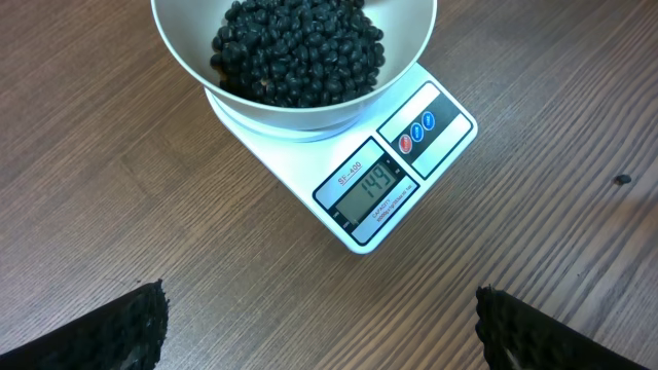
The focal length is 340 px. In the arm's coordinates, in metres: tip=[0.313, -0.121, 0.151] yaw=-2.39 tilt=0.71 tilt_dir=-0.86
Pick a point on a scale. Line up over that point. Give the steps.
Scale: at (360, 169)
Going straight down, the gripper lands at: (319, 283)
Error right in the picture ≈ 0.029 m
Error up in the picture ≈ 0.087 m
Picture right, in the arm's axes = (cos(yaw), sin(yaw)) = (cos(-2.39), sin(-2.39)) = (-0.731, -0.683)
Picture up, in the arm's axes = (-sin(yaw), cos(yaw)) = (0.683, -0.731)
Move = error right × picture right + error up × picture up = 0.029 × (-0.731, -0.683) + 0.087 × (0.683, -0.731) = (0.038, -0.083) m
Target = tip + move = (0.313, -0.121) + (0.038, -0.083) = (0.351, -0.204) m
Length of the move = √(0.038² + (-0.083)²) = 0.091 m
Lined up already (within 0.02 m)? 0.091 ≥ 0.02, so no
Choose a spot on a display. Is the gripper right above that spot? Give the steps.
Display: at (377, 181)
Going straight down, the gripper lands at: (319, 283)
Error right in the picture ≈ 0.043 m
Error up in the picture ≈ 0.078 m
Picture right, in the arm's axes = (cos(yaw), sin(yaw)) = (cos(-2.39), sin(-2.39)) = (-0.731, -0.683)
Picture up, in the arm's axes = (-sin(yaw), cos(yaw)) = (0.683, -0.731)
Move = error right × picture right + error up × picture up = 0.043 × (-0.731, -0.683) + 0.078 × (0.683, -0.731) = (0.022, -0.086) m
Target = tip + move = (0.313, -0.121) + (0.022, -0.086) = (0.335, -0.207) m
Length of the move = √(0.022² + (-0.086)²) = 0.089 m
Lined up (within 0.02 m)? 0.089 ≥ 0.02, so no
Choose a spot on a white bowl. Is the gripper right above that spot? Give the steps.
White bowl: at (190, 20)
Going straight down, the gripper lands at: (319, 283)
Error right in the picture ≈ -0.091 m
Error up in the picture ≈ 0.170 m
Picture right, in the arm's axes = (cos(yaw), sin(yaw)) = (cos(-2.39), sin(-2.39)) = (-0.731, -0.683)
Picture up, in the arm's axes = (-sin(yaw), cos(yaw)) = (0.683, -0.731)
Move = error right × picture right + error up × picture up = -0.091 × (-0.731, -0.683) + 0.170 × (0.683, -0.731) = (0.183, -0.062) m
Target = tip + move = (0.313, -0.121) + (0.183, -0.062) = (0.496, -0.183) m
Length of the move = √(0.183² + (-0.062)²) = 0.193 m
Lined up (within 0.02 m)? 0.193 ≥ 0.02, so no
